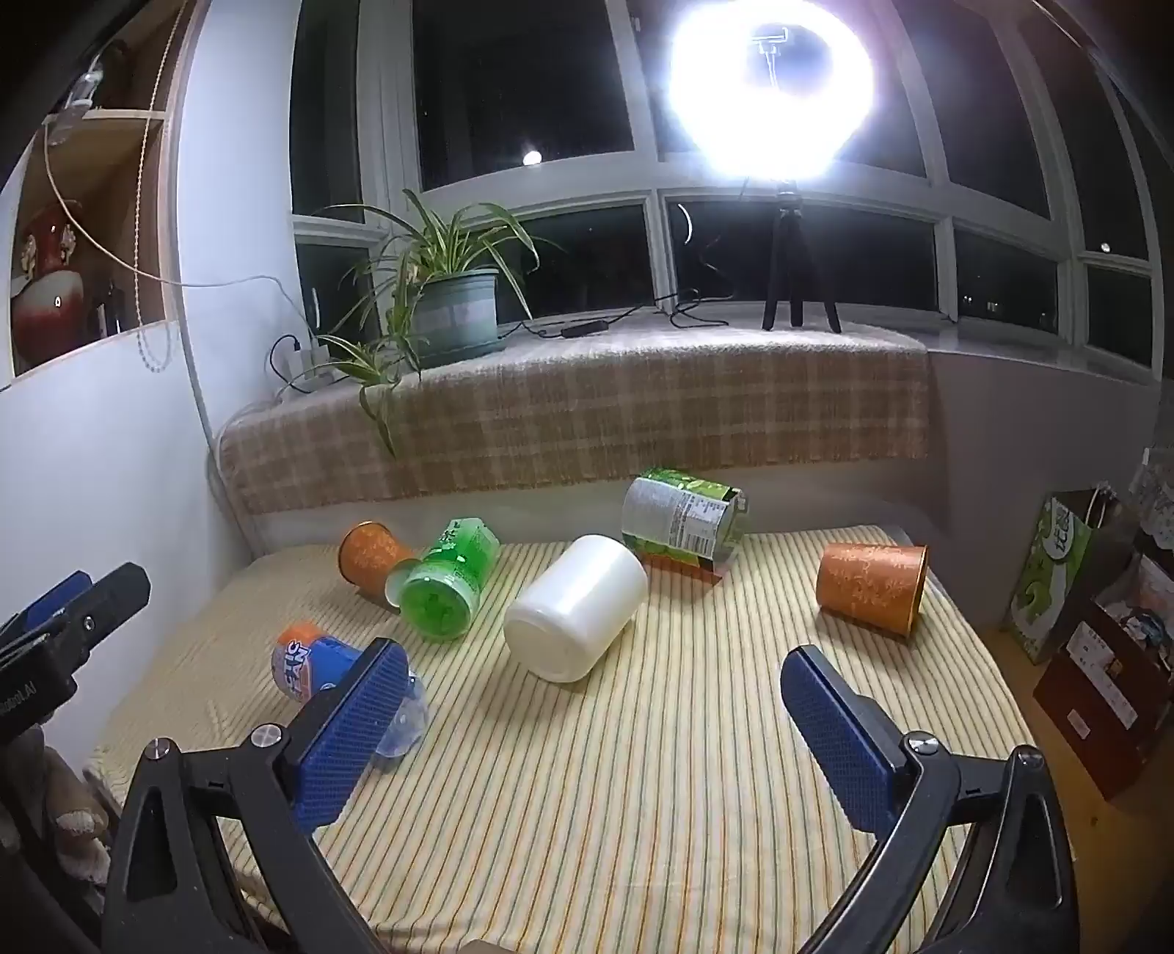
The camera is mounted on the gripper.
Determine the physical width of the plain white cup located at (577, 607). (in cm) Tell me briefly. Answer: Probably around 6.7 centimeters.
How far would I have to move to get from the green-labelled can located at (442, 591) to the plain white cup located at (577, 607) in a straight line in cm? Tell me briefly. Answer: Just about 11.9 centimeters.
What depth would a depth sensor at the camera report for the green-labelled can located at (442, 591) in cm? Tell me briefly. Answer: Close to 33.8 centimeters.
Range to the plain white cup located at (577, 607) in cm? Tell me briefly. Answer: Roughly 28.8 centimeters from the viewpoint.
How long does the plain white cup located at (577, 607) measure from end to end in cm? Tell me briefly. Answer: Around 11.4 centimeters long.
